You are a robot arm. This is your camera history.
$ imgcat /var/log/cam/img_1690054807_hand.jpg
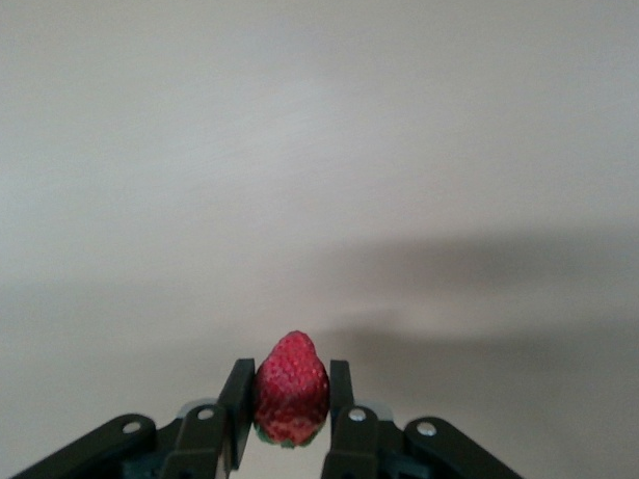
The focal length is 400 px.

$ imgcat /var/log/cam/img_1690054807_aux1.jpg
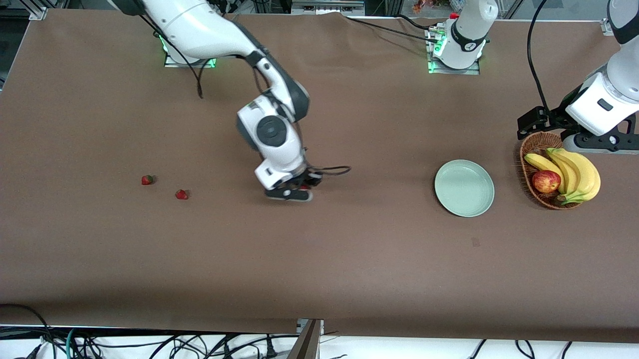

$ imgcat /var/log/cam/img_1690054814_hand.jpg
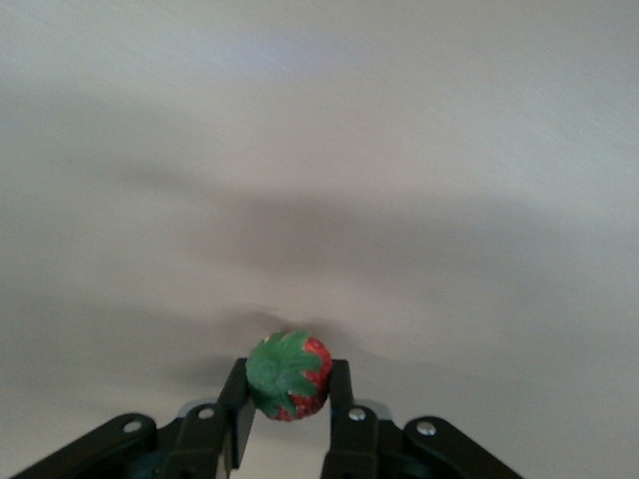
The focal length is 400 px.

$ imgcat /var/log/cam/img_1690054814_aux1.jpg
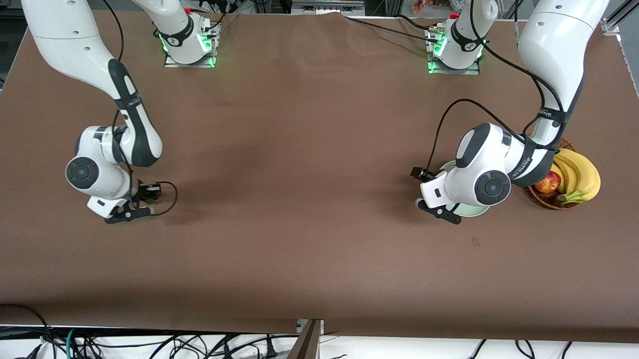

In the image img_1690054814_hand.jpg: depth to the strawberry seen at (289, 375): 130 mm
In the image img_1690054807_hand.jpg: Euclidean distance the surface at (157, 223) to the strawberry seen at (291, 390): 146 mm
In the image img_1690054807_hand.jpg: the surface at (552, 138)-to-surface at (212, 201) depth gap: 32 mm
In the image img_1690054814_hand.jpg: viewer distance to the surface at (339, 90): 142 mm
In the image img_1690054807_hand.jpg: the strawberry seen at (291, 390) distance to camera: 141 mm
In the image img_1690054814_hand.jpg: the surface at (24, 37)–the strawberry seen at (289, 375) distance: 141 mm
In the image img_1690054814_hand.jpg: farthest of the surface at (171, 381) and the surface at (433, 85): the surface at (171, 381)
